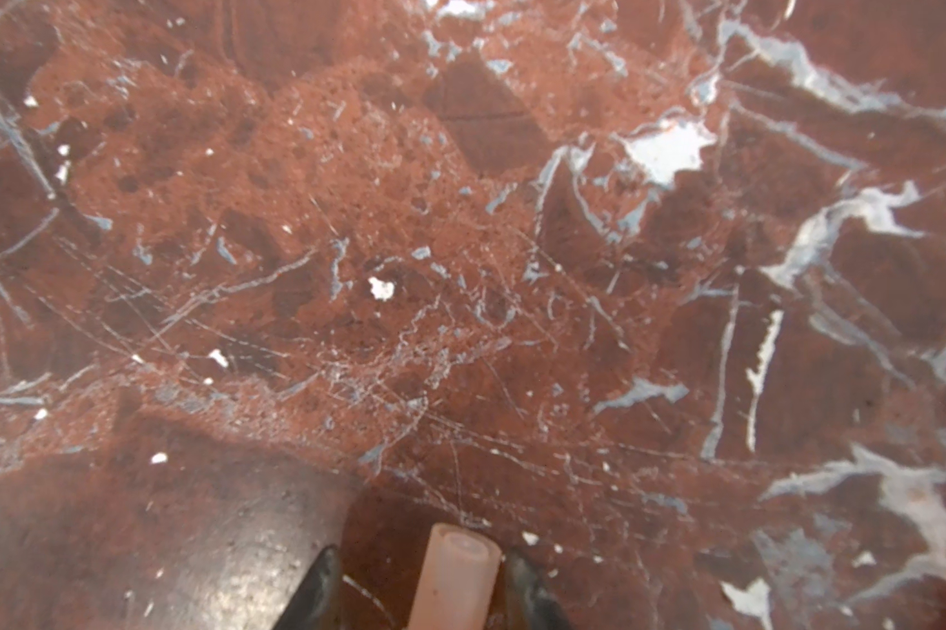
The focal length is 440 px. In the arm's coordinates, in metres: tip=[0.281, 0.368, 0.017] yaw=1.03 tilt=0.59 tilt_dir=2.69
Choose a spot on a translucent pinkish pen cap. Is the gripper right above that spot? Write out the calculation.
Translucent pinkish pen cap: pixel (449, 612)
Spot straight below the gripper: (412, 555)
Gap right in the picture: about 0.008 m
Gap up in the picture: about -0.008 m
Picture right, in the arm's axes = (cos(yaw), sin(yaw)) = (cos(1.03), sin(1.03)) = (0.515, 0.857)
Picture up, in the arm's axes = (-sin(yaw), cos(yaw)) = (-0.857, 0.515)
Move = gap right * picture right + gap up * picture up = 0.008 * (0.515, 0.857) + (-0.008) * (-0.857, 0.515) = (0.011, 0.003) m
Target = tip + move = (0.281, 0.368) + (0.011, 0.003) = (0.292, 0.371) m
Length of the move = sqrt(0.011^2 + 0.003^2) = 0.011 m
Lined up (within 0.02 m)? 0.011 < 0.02, so yes
